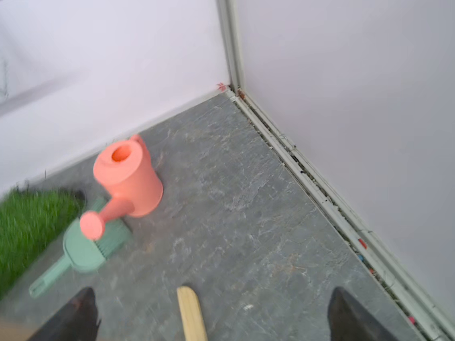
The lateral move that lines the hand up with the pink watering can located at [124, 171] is 157 mm to the left.
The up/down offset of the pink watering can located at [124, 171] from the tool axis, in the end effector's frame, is 154 mm down.
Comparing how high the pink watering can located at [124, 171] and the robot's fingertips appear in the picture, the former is higher.
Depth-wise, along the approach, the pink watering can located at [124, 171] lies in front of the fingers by 350 mm.
